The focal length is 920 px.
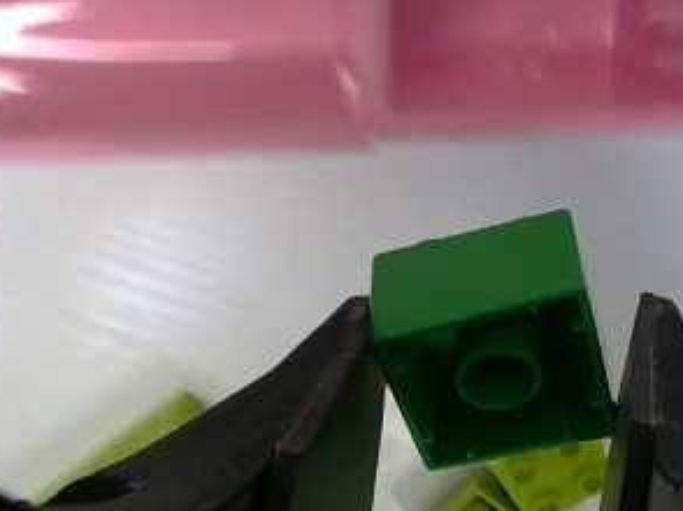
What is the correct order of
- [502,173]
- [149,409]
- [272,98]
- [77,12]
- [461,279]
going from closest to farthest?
1. [461,279]
2. [272,98]
3. [77,12]
4. [502,173]
5. [149,409]

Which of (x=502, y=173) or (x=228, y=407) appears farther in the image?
(x=502, y=173)

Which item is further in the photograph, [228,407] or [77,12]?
[77,12]

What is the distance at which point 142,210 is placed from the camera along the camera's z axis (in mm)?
255

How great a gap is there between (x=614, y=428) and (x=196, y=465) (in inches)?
1.60

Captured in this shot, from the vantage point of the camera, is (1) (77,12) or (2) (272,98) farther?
(1) (77,12)

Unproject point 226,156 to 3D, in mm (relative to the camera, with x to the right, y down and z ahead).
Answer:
(-30, -26, 250)

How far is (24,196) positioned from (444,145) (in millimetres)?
111

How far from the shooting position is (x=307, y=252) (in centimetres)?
26.2

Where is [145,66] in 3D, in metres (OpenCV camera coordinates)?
(-0.047, -0.047, 0.233)

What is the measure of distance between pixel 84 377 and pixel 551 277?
17.6 centimetres

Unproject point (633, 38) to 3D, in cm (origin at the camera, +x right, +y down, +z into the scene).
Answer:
(7.5, -5.6, 22.7)

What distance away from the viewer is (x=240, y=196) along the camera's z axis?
0.836 feet

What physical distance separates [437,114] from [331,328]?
5.9cm

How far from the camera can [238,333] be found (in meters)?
0.270

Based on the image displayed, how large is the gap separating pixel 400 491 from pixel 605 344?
187mm

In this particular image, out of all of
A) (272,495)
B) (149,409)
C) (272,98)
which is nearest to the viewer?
(272,495)

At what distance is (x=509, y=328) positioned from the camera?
0.451 feet

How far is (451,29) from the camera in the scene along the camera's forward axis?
23.7 cm

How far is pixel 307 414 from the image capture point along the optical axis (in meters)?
0.100

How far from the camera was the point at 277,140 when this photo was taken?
0.172 meters

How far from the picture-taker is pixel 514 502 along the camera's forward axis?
0.280 metres

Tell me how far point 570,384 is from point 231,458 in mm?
74
